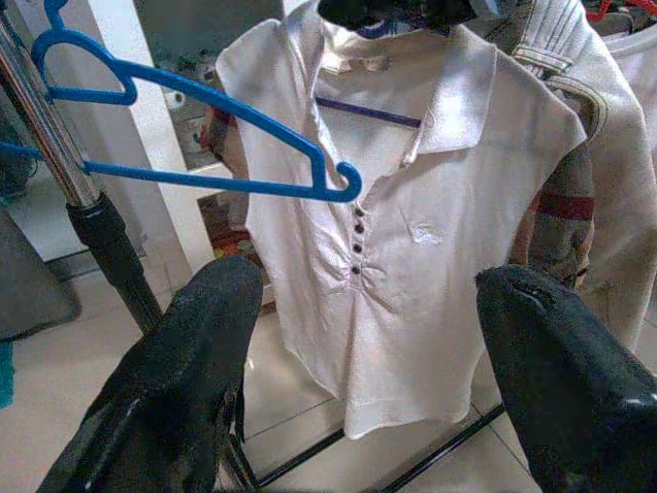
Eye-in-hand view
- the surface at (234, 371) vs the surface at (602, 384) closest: The surface at (602, 384)
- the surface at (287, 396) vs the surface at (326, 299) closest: The surface at (326, 299)
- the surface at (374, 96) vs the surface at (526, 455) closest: The surface at (526, 455)
